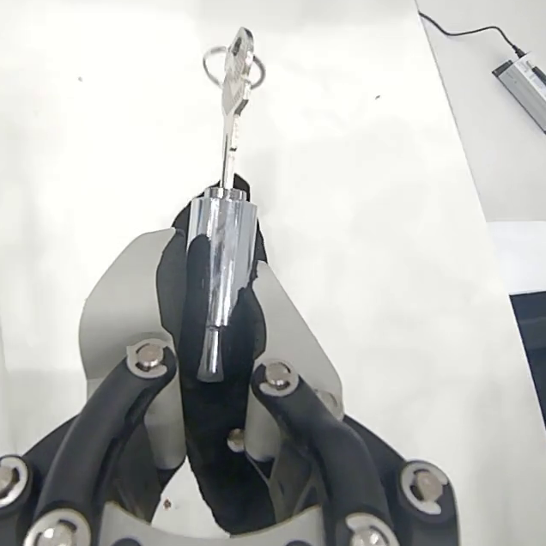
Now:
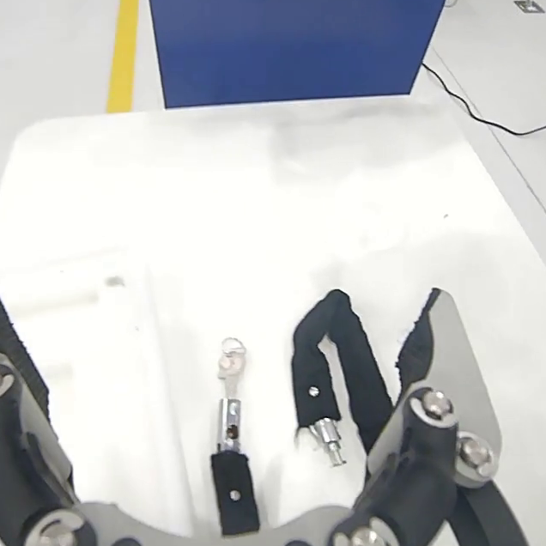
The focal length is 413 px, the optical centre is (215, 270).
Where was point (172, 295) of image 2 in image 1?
[8, 158]
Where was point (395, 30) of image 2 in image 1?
out of view
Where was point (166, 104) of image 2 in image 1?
out of view
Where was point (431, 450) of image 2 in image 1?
on the gripper
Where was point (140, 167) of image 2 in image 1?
out of view
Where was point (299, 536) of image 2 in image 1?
on the gripper
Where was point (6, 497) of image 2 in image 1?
on the gripper
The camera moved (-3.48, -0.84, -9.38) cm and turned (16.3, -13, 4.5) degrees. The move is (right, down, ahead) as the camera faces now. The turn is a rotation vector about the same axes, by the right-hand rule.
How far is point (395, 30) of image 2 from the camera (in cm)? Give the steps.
Match in image 1: out of view, so can't triangulate
Estimated depth ≈ 57.4 cm
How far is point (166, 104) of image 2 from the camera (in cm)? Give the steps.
Match in image 1: out of view, so can't triangulate
Estimated depth ≈ 66.3 cm
